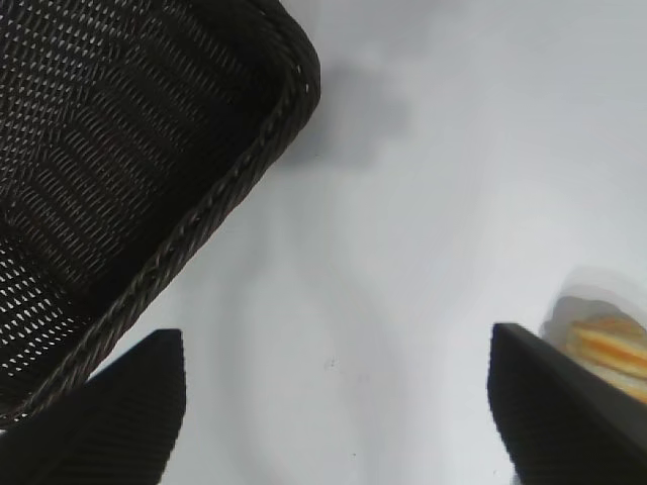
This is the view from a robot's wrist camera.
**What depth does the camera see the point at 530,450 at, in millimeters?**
I'd say 102 mm.

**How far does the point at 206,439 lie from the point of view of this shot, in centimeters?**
Close to 34.9 cm.

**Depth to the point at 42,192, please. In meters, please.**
The camera is 0.333 m from the point at 42,192.

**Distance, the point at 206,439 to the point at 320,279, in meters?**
About 0.133 m.

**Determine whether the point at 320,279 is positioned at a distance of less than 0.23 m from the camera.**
nope

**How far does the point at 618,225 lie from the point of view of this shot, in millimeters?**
The camera is 297 mm from the point at 618,225.

